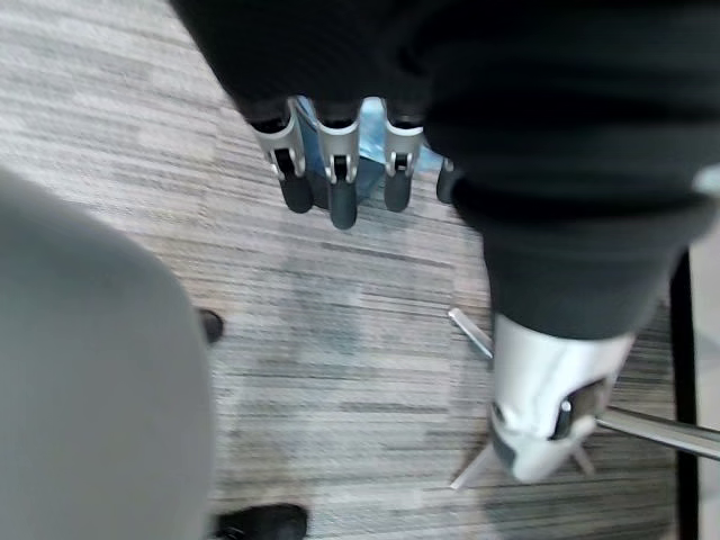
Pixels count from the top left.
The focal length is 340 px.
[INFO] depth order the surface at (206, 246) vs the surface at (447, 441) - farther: surface at (447, 441)
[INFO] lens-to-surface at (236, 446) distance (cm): 51.1
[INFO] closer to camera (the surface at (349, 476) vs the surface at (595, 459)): surface at (349, 476)
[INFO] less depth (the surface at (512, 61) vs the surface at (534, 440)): surface at (512, 61)
